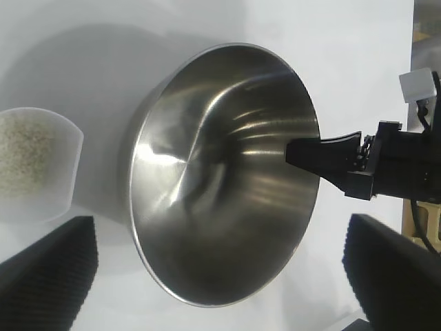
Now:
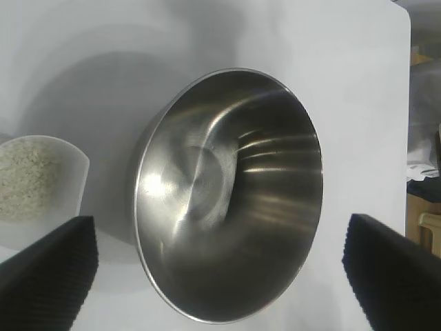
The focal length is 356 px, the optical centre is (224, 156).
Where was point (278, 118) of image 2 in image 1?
[276, 99]
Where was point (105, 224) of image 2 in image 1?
[99, 202]
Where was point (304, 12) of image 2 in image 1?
out of view
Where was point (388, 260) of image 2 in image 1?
on the gripper
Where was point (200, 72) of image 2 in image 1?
[197, 51]
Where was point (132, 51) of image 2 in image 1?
[129, 26]
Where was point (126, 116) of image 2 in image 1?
[122, 93]
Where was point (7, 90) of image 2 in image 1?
out of view
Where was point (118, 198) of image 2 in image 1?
[113, 177]
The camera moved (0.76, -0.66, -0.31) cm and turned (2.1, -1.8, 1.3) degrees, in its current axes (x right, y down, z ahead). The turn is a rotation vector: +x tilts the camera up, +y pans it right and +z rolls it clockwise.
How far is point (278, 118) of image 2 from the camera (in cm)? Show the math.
Same point in image 1: (276, 99)
Lens distortion: small
With the camera's turn undone = (276, 99) rotated by (-2.1, 1.8, -1.3) degrees = (286, 111)
Shift in x = 286 - 278 = 8 px, too small to triangulate
Depth by eye ~ 33.5 cm
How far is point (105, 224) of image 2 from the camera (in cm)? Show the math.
Same point in image 1: (99, 202)
Lens distortion: small
With the camera's turn undone = (99, 202) rotated by (-2.1, 1.8, -1.3) degrees = (112, 217)
Shift in x = 112 - 105 = 7 px, too small to triangulate
Depth by eye ~ 33.1 cm
